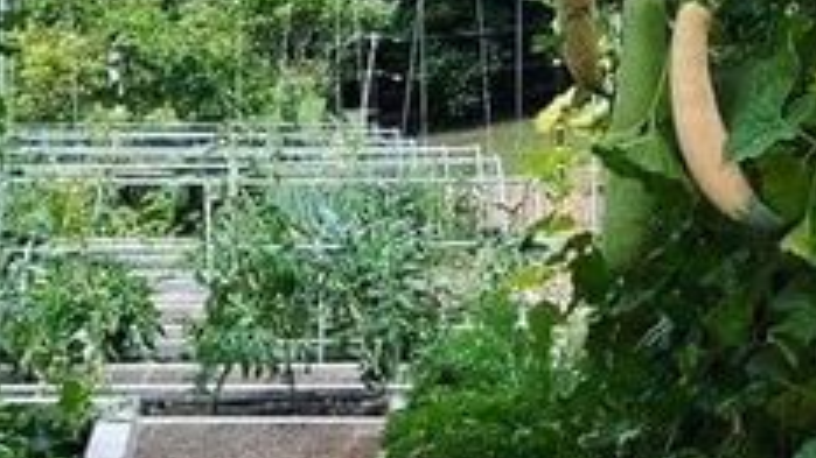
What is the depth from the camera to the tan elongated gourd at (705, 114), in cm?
305.7
